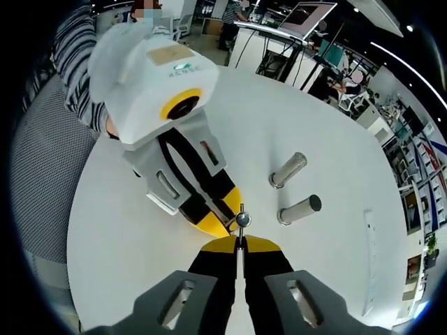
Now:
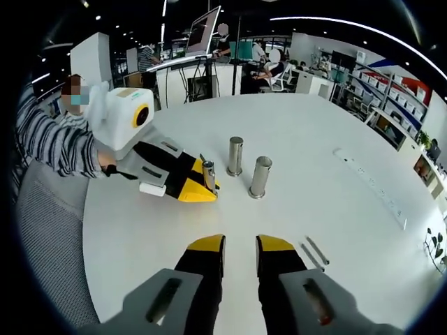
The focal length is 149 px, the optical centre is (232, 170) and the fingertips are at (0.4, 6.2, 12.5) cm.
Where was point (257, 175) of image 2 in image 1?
[299, 208]
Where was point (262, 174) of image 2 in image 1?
[304, 211]
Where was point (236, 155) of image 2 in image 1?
[291, 171]
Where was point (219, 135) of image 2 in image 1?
[279, 130]
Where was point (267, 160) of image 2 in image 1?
[319, 203]
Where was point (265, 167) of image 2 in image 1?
[312, 209]
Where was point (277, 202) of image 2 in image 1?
[296, 238]
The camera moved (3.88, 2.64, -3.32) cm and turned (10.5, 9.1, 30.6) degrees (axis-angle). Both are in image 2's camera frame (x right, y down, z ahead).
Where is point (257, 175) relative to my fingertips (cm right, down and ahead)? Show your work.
Match in image 1: (299, 208)
Lens distortion: too large to triangulate
Depth ≈ 18.9 cm
Right of the camera = (x − centre x) × depth ÷ focal length = (257 − 232) × 18.9 ÷ 149 = 3.2 cm
Down from the camera = (y − centre y) × depth ÷ focal length = (175 − 170) × 18.9 ÷ 149 = 0.6 cm
From the fingertips = (right, down, depth) − fingertips = (3.2, 0.6, 18.9) − (0.4, 6.2, 12.5) = (2.8, -5.6, 6.4) cm
Between the fingers? no
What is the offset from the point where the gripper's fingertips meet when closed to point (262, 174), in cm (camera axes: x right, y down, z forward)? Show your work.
Match in image 1: (304, 211)
Lens distortion: too large to triangulate
Depth ≈ 18.4 cm
Right of the camera = (x − centre x) × depth ÷ focal length = (262 − 232) × 18.4 ÷ 149 = 3.7 cm
Down from the camera = (y − centre y) × depth ÷ focal length = (174 − 170) × 18.4 ÷ 149 = 0.5 cm
From the fingertips = (right, down, depth) − fingertips = (3.7, 0.5, 18.4) − (0.4, 6.2, 12.5) = (3.3, -5.7, 5.9) cm
Between the fingers? no
